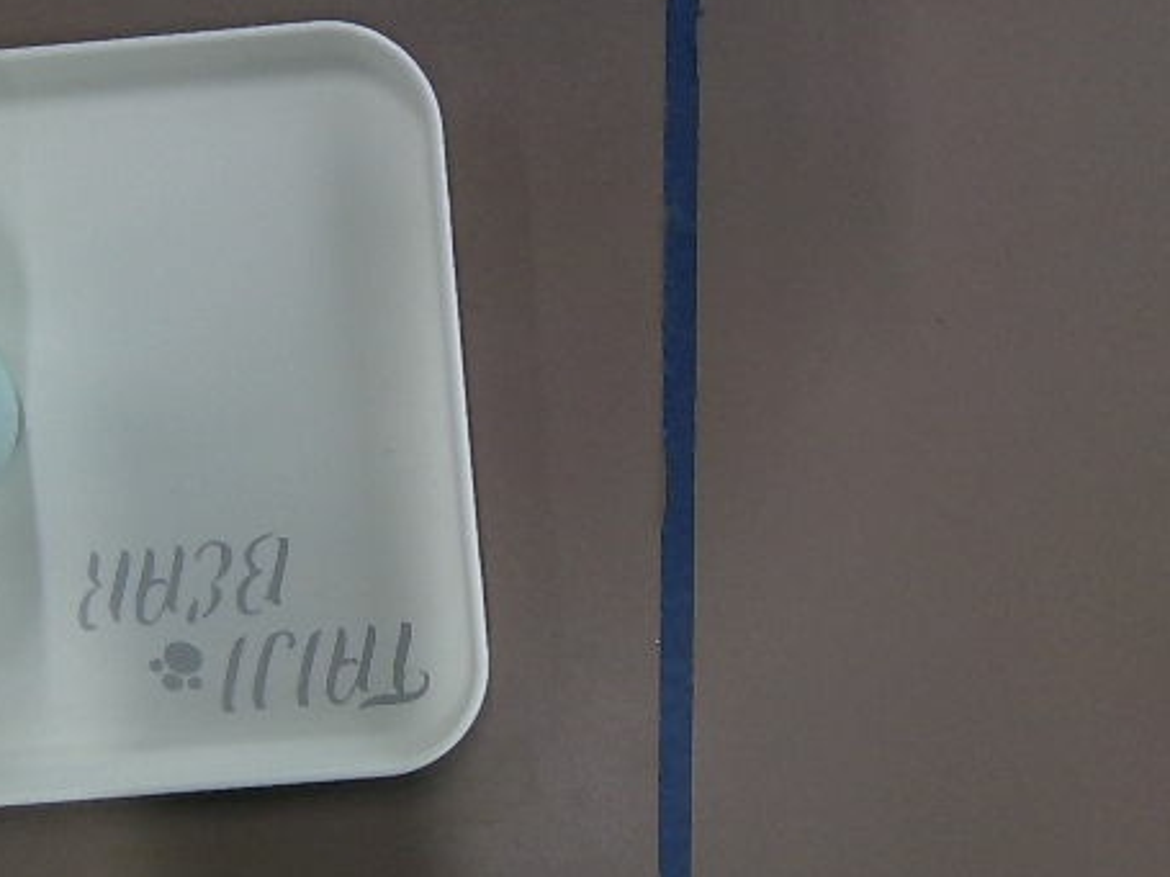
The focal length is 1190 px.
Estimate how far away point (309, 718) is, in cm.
36.2
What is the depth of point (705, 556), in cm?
36.2
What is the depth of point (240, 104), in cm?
35.5
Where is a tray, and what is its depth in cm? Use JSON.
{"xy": [214, 585], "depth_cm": 36.1}
